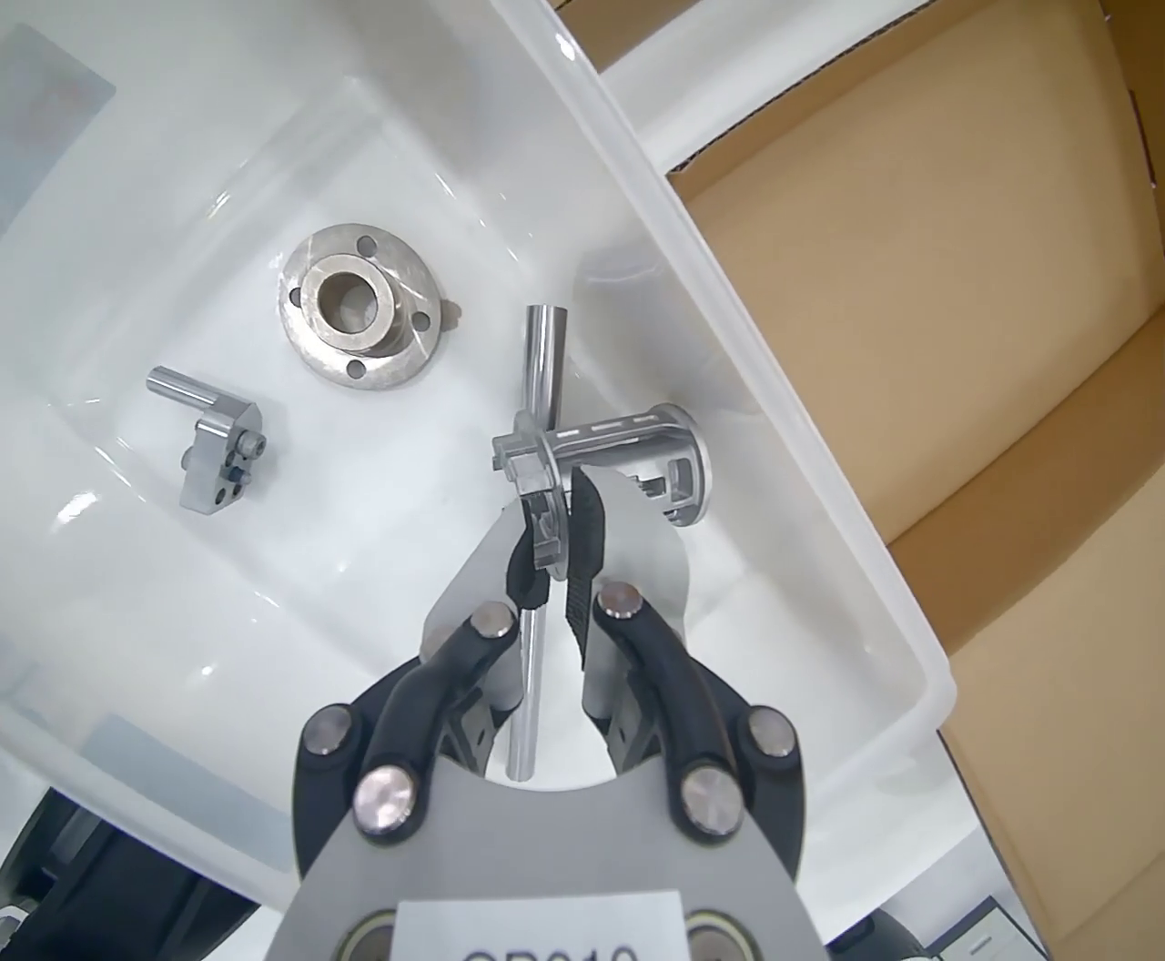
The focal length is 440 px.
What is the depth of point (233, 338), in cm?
15.9
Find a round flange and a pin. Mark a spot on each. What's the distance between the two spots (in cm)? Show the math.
Round flange: at (357, 307), depth ≈ 16.5 cm
Pin: at (218, 444), depth ≈ 15.6 cm
Difference in the image plane ≈ 7.1 cm
Depth difference = 16.5 - 15.6 = 0.9 cm
Total distance = sqrt(difference in the image plane^2 + depth difference^2) = sqrt(7.1^2 + 0.9^2) = 7.2 cm
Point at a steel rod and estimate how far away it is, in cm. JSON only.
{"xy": [544, 365], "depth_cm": 15.8}
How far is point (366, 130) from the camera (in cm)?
14.7
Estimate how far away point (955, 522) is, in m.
0.221
